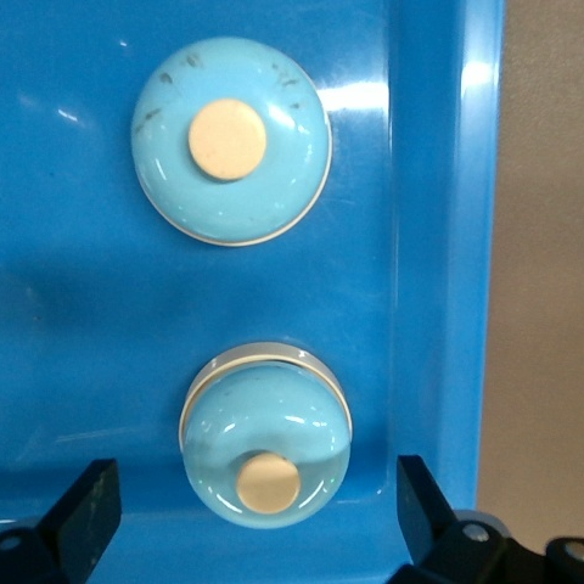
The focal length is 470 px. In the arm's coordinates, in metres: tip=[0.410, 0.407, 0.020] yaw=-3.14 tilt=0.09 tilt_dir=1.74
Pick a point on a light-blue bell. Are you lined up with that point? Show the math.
Light-blue bell: at (264, 439)
Going straight down, the gripper lands at: (257, 465)
Offset right in the image ≈ 0.003 m
Offset up in the image ≈ 0.016 m
Image right, in the arm's axes = (cos(yaw), sin(yaw)) = (cos(-3.14), sin(-3.14)) = (-1.000, -0.002)
Image up, in the arm's axes = (-sin(yaw), cos(yaw)) = (0.002, -1.000)
Move = offset right × image right + offset up × image up = 0.003 × (-1.000, -0.002) + 0.016 × (0.002, -1.000) = (-0.003, -0.016) m
New position = tip + move = (0.410, 0.407) + (-0.003, -0.016) = (0.407, 0.391) m
Length of the move = √((-0.003)² + (-0.016)²) = 0.016 m
Lined up (within 0.02 m)? 0.016 < 0.02, so yes
